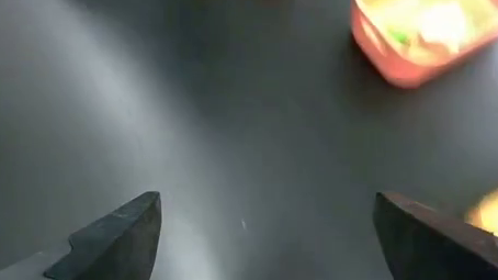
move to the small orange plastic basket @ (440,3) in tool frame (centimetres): right by 18.8, up by 6.8 and forward by 28.8
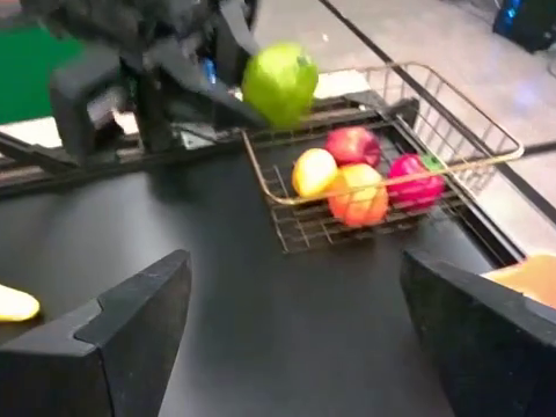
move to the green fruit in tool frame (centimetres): left by 0.4, up by 5.2 and forward by 13.0
